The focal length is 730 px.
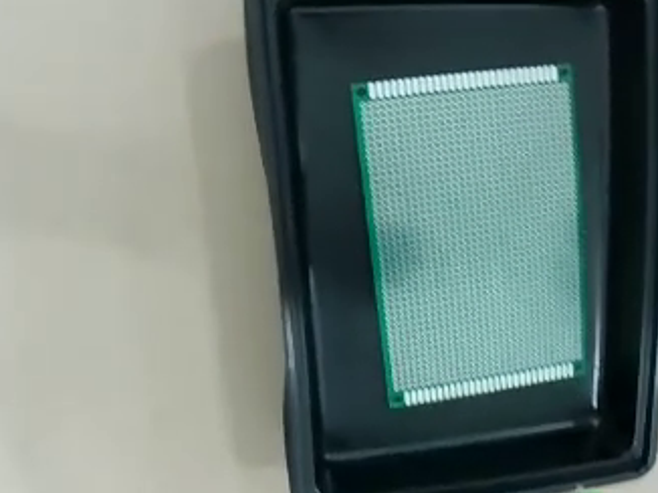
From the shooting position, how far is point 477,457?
0.266 meters

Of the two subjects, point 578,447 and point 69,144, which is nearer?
point 69,144

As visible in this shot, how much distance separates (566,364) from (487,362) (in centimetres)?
3.3

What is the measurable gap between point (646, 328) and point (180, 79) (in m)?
0.186

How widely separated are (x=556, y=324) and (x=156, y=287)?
150 mm

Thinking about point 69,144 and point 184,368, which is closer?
point 69,144

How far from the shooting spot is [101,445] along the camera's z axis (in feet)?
0.867

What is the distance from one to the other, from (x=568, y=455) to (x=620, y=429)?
0.079 feet

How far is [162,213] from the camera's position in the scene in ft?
0.814

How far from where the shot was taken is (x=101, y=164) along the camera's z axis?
0.243 meters

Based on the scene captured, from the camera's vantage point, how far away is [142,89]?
239 mm

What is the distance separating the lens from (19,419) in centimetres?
25.9

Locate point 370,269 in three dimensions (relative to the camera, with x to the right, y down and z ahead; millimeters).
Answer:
(15, 8, 258)

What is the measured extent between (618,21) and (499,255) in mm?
96

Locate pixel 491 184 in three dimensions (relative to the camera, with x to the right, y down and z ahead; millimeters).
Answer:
(57, -22, 254)

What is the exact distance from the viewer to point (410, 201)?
0.254 m

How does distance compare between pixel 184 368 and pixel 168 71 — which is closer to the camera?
pixel 168 71

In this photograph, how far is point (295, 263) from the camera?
22.6 cm

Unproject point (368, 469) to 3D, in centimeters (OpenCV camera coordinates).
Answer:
(1.4, 8.3, 26.3)

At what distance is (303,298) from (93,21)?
118 millimetres

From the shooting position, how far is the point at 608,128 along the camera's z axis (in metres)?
0.253
